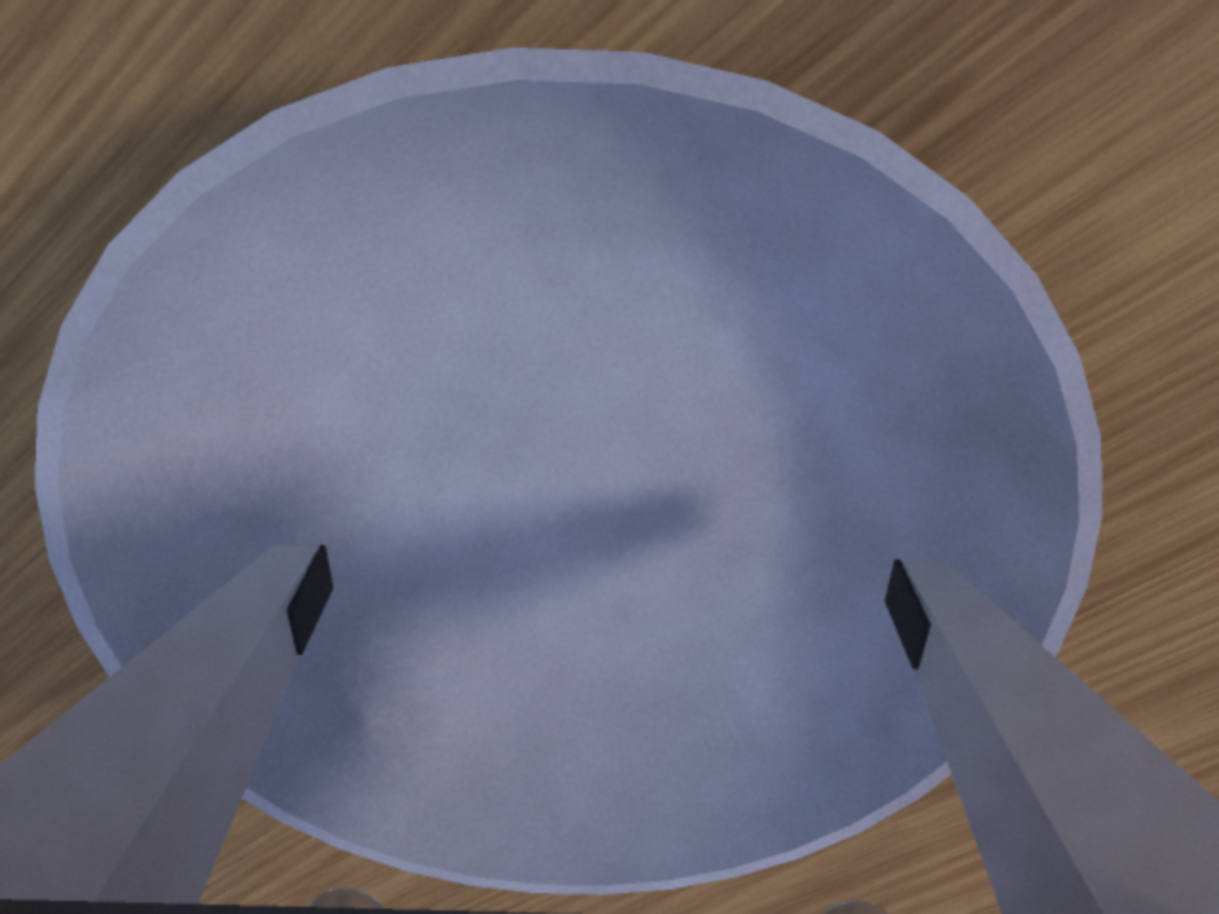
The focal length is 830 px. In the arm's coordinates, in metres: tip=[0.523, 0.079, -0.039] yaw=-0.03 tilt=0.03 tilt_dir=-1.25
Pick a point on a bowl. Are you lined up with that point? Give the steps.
Bowl: pixel (572, 457)
Going straight down, the gripper lands at: (609, 464)
Gap right in the picture: about -0.006 m
Gap up in the picture: about 0.002 m
Picture right, in the arm's axes = (cos(yaw), sin(yaw)) = (cos(-0.03), sin(-0.03)) = (1.000, -0.030)
Picture up, in the arm's axes = (-sin(yaw), cos(yaw)) = (0.030, 1.000)
Move = gap right * picture right + gap up * picture up = -0.006 * (1.000, -0.030) + 0.002 * (0.030, 1.000) = (-0.006, 0.002) m
Goal = tip + move = (0.523, 0.079) + (-0.006, 0.002) = (0.517, 0.081) m
Length of the move = sqrt((-0.006)^2 + 0.002^2) = 0.006 m
Lined up (within 0.02 m)? 0.006 < 0.02, so yes
